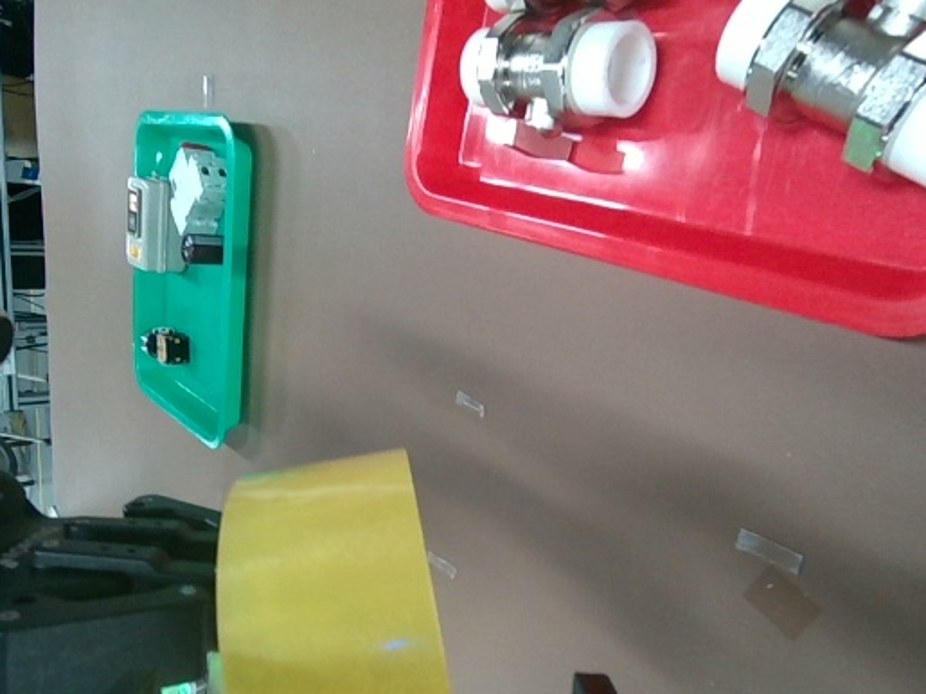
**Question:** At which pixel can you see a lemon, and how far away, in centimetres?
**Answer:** I don't see the lemon anywhere in the frame.

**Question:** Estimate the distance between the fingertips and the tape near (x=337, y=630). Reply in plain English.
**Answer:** That's about 2.8 centimeters.

